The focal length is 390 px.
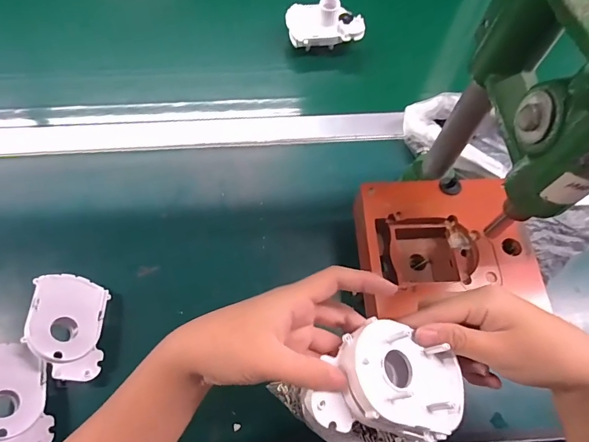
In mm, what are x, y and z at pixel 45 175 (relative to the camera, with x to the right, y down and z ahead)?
(-296, -53, 456)

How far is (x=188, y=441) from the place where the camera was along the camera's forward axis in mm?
334

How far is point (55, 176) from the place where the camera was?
0.455 meters

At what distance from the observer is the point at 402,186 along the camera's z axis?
39.6cm

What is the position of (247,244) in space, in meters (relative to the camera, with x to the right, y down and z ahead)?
(-0.054, 0.028, 0.439)

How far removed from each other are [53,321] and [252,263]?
203mm

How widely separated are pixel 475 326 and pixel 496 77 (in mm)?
181

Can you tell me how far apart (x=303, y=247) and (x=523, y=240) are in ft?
0.692

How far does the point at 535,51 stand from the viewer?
0.288m

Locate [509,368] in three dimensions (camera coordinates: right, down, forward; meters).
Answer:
(0.138, 0.096, 0.253)

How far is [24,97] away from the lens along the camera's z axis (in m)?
1.038

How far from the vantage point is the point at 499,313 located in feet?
0.843

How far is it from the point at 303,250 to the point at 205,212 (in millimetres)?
122

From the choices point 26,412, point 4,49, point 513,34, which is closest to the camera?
point 513,34

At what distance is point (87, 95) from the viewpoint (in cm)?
108.2

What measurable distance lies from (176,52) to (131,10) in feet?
0.456

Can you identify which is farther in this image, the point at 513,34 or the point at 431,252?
the point at 431,252

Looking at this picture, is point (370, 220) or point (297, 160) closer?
point (370, 220)

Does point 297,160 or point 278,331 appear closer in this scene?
point 278,331

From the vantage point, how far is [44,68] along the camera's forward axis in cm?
103.1

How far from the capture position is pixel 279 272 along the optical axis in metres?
0.425

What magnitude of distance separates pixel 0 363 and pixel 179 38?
0.995m

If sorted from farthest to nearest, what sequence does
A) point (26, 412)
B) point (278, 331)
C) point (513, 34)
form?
1. point (26, 412)
2. point (513, 34)
3. point (278, 331)
